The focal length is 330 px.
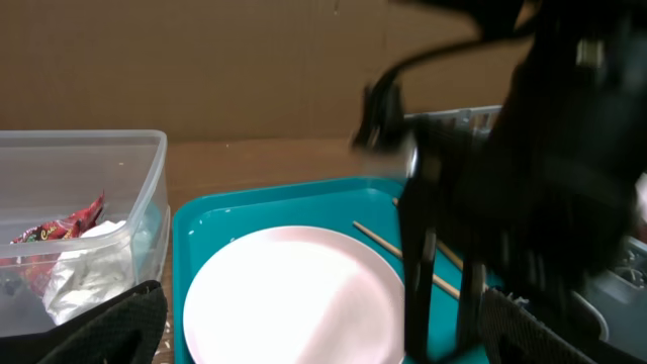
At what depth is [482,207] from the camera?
0.109 meters

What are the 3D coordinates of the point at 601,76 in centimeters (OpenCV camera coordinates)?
(9.0, -3.5, 10.6)

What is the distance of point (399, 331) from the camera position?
0.267 metres

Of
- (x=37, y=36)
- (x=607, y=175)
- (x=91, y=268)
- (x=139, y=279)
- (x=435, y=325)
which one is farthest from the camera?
(x=37, y=36)

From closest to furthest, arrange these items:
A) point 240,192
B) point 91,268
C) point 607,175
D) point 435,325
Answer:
point 607,175 < point 91,268 < point 435,325 < point 240,192

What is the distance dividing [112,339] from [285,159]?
0.486 meters

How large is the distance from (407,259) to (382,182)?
0.352m

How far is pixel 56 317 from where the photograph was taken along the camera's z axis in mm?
227

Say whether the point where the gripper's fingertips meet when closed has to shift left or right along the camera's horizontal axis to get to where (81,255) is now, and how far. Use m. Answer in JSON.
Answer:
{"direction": "left", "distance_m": 0.149}

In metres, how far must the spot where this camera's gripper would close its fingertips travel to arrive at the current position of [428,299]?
0.061

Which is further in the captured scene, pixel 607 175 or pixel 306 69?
pixel 306 69

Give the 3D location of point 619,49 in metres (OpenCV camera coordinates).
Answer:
(0.095, -0.043, 0.105)

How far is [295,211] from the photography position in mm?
418

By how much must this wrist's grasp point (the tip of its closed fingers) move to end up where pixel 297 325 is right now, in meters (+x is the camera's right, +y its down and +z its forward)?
(-0.022, 0.085, 0.179)

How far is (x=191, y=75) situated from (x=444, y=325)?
1.649 feet

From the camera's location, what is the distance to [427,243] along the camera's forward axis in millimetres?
124

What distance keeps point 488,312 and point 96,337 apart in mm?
96

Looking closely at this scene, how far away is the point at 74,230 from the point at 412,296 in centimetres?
30.8

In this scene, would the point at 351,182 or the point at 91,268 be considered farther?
the point at 351,182

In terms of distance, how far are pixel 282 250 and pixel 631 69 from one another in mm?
297

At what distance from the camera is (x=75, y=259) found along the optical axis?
0.659 feet

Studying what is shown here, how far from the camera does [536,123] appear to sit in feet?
0.376

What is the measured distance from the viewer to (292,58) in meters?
0.559

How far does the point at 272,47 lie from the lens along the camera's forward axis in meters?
0.541

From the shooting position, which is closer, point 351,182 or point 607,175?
point 607,175

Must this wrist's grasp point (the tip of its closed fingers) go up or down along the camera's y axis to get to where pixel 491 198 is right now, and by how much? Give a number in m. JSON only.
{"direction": "up", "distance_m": 0.029}

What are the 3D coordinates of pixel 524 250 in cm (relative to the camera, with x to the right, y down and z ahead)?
(6.3, 2.1, 10.2)
